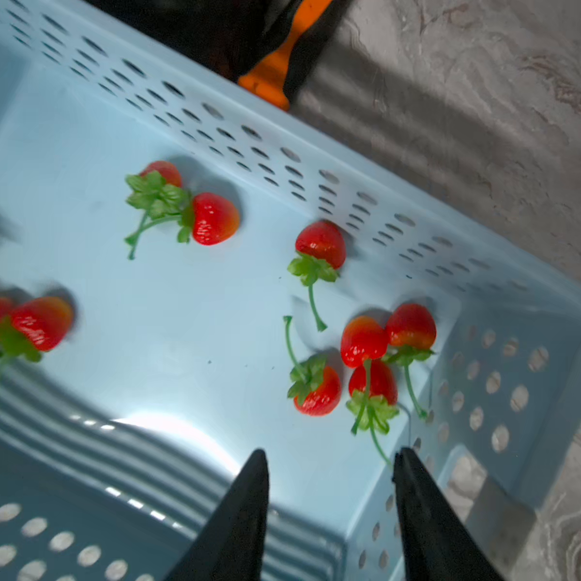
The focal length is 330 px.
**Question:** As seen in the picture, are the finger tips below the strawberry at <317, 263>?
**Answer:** Yes.

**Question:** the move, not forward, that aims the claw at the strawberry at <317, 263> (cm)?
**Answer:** 1.1 centimetres left and 2.5 centimetres up.

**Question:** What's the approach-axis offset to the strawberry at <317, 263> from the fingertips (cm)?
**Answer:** About 8.9 centimetres, forward only.

